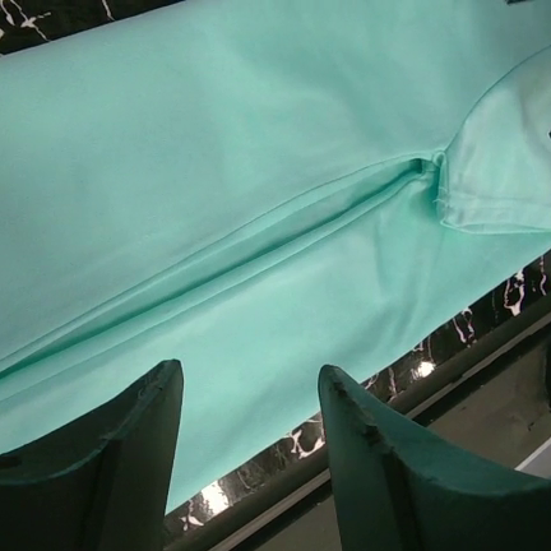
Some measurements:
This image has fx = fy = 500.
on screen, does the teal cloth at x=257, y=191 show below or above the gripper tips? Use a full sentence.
The teal cloth at x=257, y=191 appears above the gripper tips in the image.
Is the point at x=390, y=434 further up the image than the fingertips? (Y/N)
N.
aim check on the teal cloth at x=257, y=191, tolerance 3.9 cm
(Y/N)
Y.
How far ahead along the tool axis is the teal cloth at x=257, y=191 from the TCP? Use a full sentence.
Depth-wise, along the approach, the teal cloth at x=257, y=191 lies in front of the fingers by 127 mm.
